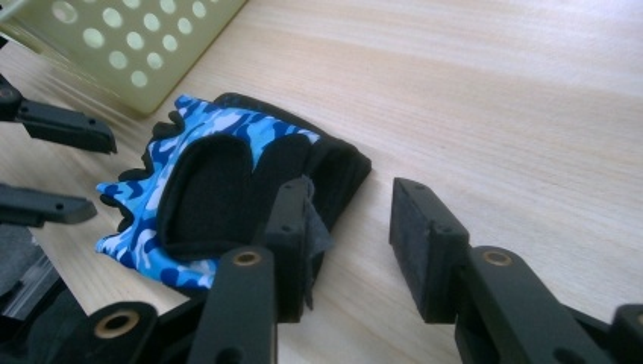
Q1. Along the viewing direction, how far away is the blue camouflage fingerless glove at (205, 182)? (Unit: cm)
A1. 13.1

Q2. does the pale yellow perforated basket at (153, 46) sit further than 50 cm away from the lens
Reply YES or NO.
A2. NO

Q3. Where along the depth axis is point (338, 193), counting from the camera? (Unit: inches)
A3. 4.6

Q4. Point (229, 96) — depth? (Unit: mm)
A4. 174

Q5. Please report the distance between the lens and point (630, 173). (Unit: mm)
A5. 109

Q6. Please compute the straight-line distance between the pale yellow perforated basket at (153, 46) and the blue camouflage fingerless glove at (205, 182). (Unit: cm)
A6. 12.1

